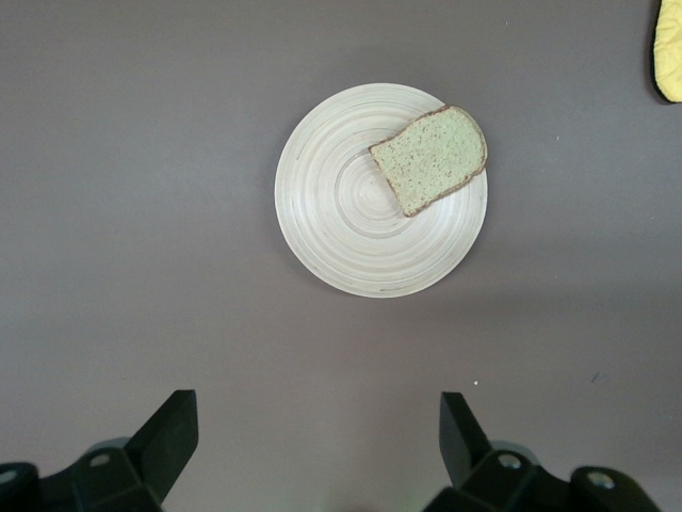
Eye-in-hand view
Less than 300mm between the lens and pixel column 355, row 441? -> no
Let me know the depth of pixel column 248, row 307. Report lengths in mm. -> 661
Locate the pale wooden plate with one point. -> column 353, row 213
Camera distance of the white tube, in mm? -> not visible
